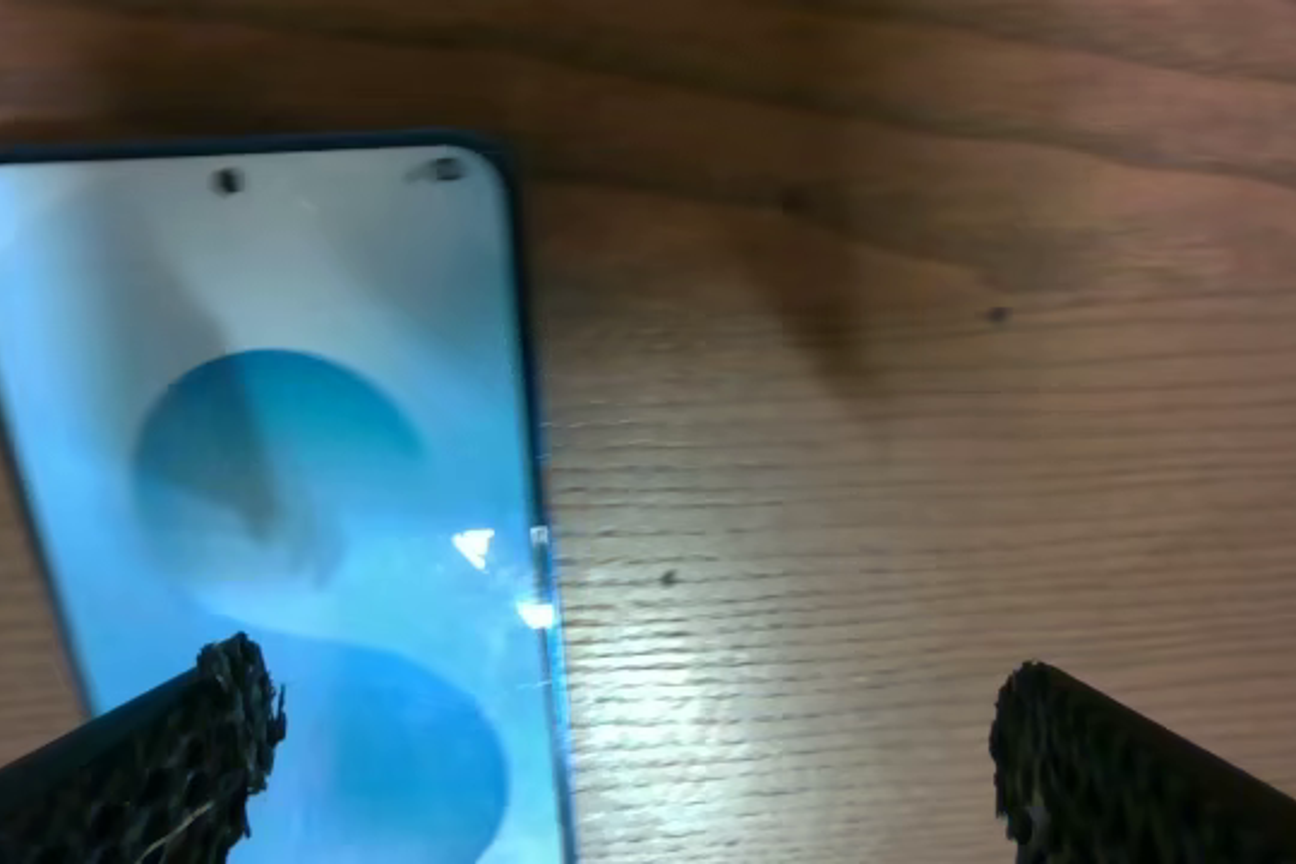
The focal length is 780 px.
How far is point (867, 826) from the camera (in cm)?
16.1
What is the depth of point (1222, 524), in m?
0.150
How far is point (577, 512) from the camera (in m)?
0.133
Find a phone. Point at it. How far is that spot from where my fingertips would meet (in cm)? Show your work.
Where the fingertips would meet: at (627, 708), depth ≈ 9.5 cm
Phone: at (241, 301), depth ≈ 10.8 cm
Forward = object depth - fingertip depth = 10.8 - 9.5 = 1.3 cm
Right of the fingertips ≈ -5.4 cm
Down from the fingertips ≈ -5.2 cm
Distance = √(forward² + right² + down²) = √(1.3² + (-5.4)² + (-5.2)²) = 7.6 cm
